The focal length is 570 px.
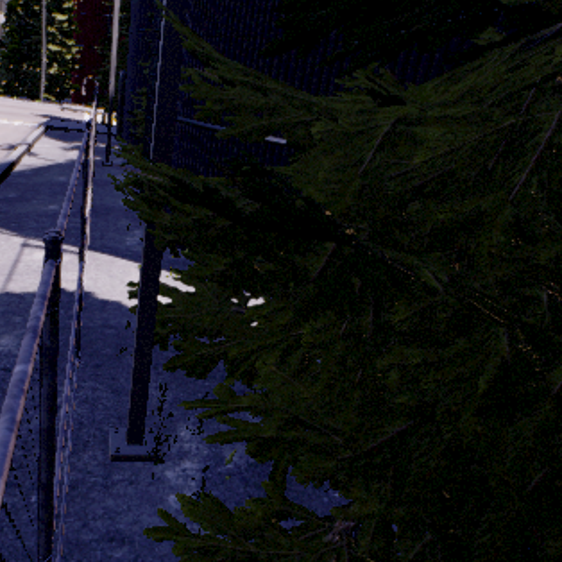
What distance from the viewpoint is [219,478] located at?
5.79 m

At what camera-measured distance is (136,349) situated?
556 cm

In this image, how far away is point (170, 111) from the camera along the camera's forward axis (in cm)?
496

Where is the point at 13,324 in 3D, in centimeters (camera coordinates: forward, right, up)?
(838, -417, -68)

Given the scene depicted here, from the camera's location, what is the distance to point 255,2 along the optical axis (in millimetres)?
11389

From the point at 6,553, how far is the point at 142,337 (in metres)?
2.28

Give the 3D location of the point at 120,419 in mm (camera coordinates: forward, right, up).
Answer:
(6461, -1916, -1652)

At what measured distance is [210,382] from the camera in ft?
25.5

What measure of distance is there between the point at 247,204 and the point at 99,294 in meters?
7.30

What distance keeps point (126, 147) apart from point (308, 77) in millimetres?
7002

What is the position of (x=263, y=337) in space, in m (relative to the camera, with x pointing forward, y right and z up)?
(5.24, -0.18, -0.53)

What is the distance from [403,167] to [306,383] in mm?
1794

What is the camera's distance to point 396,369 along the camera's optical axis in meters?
4.60

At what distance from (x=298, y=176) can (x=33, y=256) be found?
9.12 metres

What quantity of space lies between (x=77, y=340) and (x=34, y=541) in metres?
3.31

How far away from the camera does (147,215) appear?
13.7ft

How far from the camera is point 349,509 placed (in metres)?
3.56

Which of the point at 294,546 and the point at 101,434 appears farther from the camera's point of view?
the point at 101,434

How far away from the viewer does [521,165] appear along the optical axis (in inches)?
151
